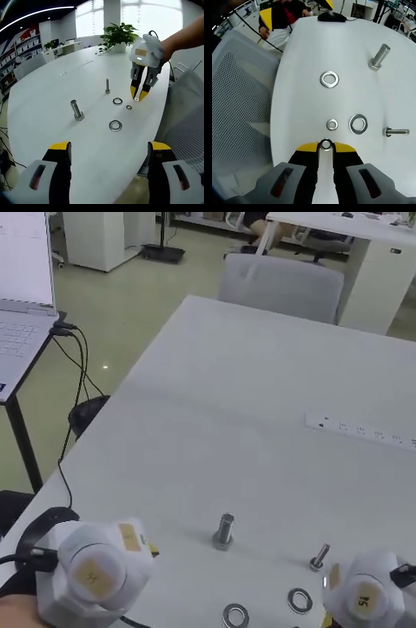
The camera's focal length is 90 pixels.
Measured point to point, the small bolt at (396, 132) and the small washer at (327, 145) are 12 centimetres apart.
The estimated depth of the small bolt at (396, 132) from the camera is 9 centimetres.
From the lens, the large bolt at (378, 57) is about 13 centimetres away.
